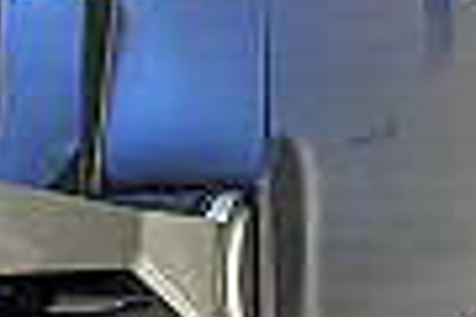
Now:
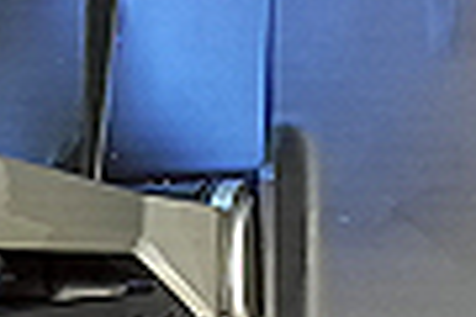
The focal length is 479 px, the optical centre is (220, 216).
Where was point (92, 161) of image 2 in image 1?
[89, 183]
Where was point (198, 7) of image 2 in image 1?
[160, 16]
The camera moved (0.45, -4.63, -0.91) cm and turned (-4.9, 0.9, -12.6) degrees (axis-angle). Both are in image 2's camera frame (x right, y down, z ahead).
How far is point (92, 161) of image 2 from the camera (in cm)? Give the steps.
In image 1: (89, 183)
Lens distortion: small
With the camera's turn undone = (89, 183) rotated by (4.9, -0.9, 12.6) degrees = (94, 112)
Shift in y = 112 - 161 = -49 px
Pixels from centre = 112 - 216 = -104 px
Depth = (focal length * move down - pixels from centre * move ahead) / shift = (479 * (-4.63) - (-104) * (-0.91)) / (-49) = (-2217.77 - 94.64) / (-49) = -2312.41 / (-49) = 47.2 cm
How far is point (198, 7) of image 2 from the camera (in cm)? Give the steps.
In image 1: (160, 16)
Lens distortion: small
With the camera's turn undone = (160, 16) rotated by (4.9, -0.9, 12.6) degrees = (201, -44)
Shift in y = -44 - 7 = -51 px
Pixels from centre = -44 - 216 = -260 px
Depth = (focal length * move down - pixels from centre * move ahead) / shift = (479 * (-4.63) - (-260) * (-0.91)) / (-51) = (-2217.77 - 236.6) / (-51) = -2454.37 / (-51) = 48.1 cm
